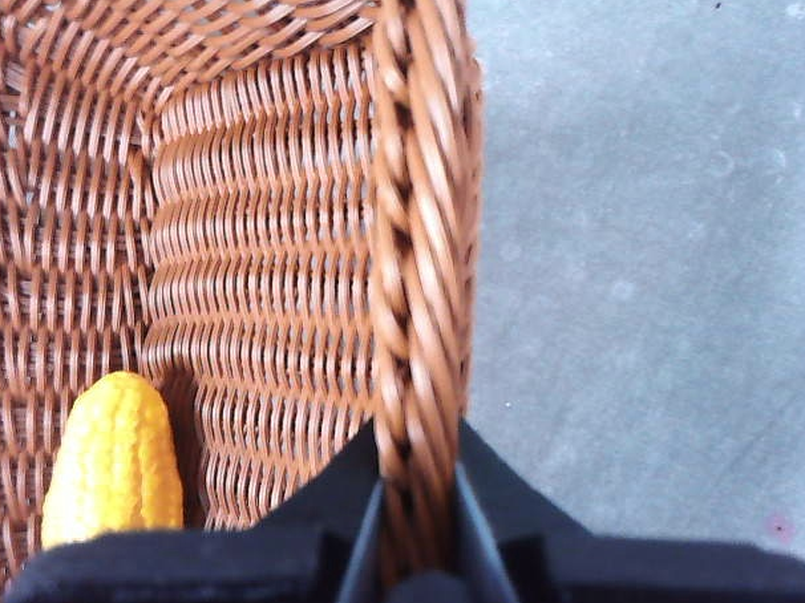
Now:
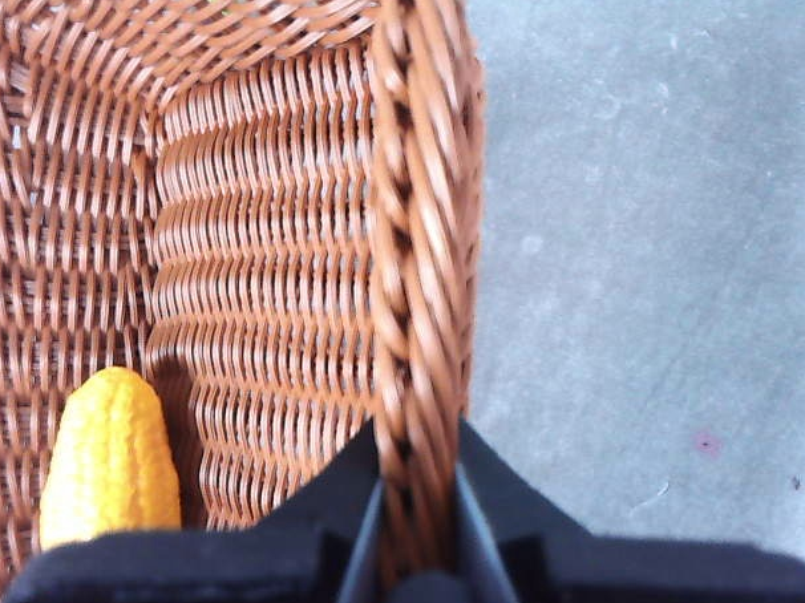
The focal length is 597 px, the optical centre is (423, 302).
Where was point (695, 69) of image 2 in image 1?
out of view
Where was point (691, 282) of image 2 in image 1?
[786, 360]
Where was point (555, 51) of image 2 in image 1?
[673, 97]
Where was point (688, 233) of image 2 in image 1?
[790, 309]
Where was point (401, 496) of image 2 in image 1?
on the gripper
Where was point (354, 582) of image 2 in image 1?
on the gripper
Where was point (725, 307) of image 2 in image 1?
out of view
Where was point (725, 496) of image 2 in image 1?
hidden
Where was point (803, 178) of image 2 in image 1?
out of view
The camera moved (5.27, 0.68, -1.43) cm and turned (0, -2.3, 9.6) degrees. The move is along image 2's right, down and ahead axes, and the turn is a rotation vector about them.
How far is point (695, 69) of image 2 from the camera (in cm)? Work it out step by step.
Same point in image 1: out of view, so can't triangulate
Estimated depth ≈ 30.2 cm
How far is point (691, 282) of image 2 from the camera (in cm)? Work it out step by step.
Same point in image 1: (786, 360)
Lens distortion: small
Corrected for the turn = (786, 360) rotated by (0, 2.3, -9.6) degrees = (824, 297)
Disparity in x = 824 - 691 = 133 px
Pixels from centre = 824 - 423 = 401 px
Depth = (focal length × move right - pixels from centre × move ahead) / disparity = (597 × 5.27 - 401 × (-1.43)) / 133 = (3146.19 - (-573.43)) / 133 = 3719.62 / 133 = 28.0 cm
